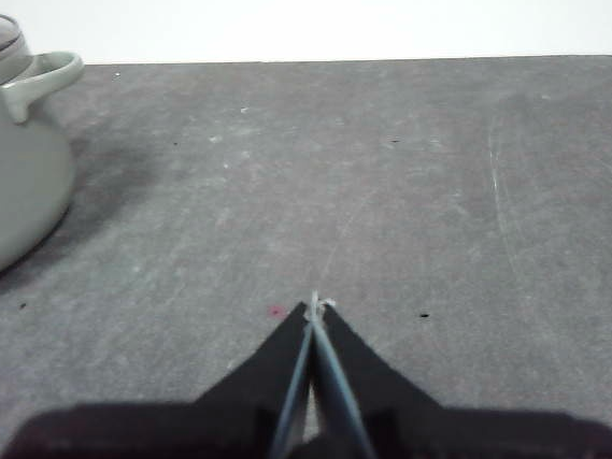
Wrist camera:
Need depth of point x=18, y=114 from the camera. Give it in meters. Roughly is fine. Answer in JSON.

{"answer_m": 0.30}

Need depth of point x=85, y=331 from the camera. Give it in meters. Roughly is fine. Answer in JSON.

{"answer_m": 0.29}

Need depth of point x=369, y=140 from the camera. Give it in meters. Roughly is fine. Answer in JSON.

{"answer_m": 0.48}

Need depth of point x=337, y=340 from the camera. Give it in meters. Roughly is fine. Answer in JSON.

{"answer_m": 0.10}

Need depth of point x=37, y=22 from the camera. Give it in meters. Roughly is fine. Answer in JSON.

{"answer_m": 0.72}

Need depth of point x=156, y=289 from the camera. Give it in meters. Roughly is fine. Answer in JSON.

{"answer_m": 0.32}

